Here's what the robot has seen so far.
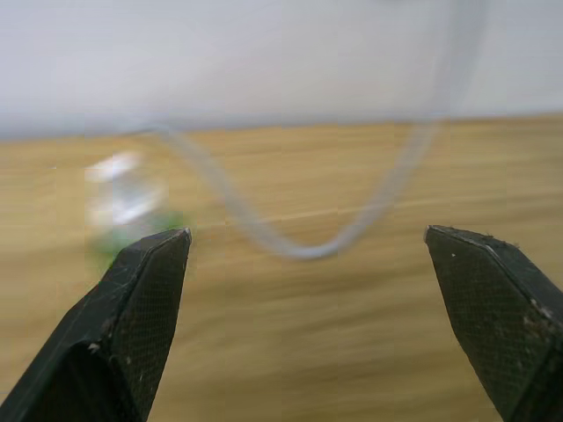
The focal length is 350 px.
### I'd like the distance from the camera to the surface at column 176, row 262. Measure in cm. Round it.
About 9 cm from the camera.

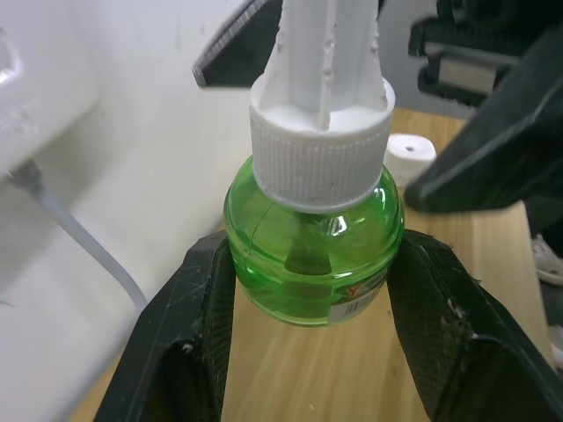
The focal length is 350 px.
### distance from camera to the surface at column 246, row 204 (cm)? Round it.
7 cm, roughly.

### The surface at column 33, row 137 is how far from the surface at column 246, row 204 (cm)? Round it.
~11 cm

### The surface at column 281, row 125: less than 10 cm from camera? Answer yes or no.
yes

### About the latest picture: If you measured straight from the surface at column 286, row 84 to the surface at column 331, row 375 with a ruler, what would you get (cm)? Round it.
I get 23 cm.

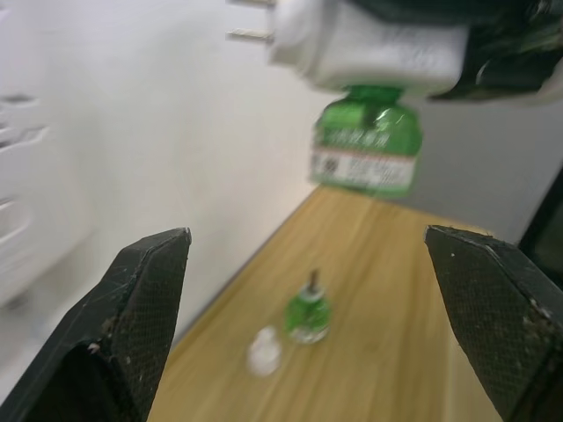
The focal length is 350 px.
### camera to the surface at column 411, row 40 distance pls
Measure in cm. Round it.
The surface at column 411, row 40 sits about 10 cm away.

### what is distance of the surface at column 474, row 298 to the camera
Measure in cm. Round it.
Close to 8 cm.

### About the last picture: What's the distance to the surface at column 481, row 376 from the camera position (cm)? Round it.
It's 8 cm away.

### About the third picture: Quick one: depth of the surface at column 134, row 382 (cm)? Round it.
I'd estimate 6 cm.

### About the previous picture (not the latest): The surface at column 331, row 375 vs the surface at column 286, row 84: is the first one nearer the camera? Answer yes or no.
no

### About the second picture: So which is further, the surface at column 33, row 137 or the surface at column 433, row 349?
It would be the surface at column 33, row 137.

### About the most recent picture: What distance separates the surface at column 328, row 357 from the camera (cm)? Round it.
Roughly 34 cm.

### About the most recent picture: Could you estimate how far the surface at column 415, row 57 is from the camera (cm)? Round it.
Close to 10 cm.

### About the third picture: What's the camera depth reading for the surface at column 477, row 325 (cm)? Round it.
Maybe 8 cm.

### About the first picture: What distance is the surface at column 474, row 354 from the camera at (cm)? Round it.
Around 8 cm.

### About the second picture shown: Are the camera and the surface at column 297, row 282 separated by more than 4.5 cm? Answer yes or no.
yes

